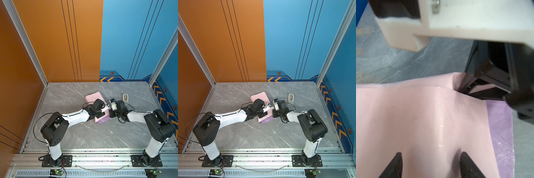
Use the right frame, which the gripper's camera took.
[request] So if I just push forward from here, do I pass within 2 inches of the lilac strip at (501, 135)? True or false?
[reply] False.
[request] So if I just push forward from here, do I pass within 1.2 inches of the paper at (389, 122)? True or false?
[reply] False.
[request] How far in front of the tool tip does the lilac strip at (501, 135) sit along the approach axis, ignoring sideways offset? Give it in inches.
[reply] 1.7 inches.
[request] tcp to the paper at (389, 122) along the approach axis, how far
Give it in inches.
[reply] 1.6 inches.
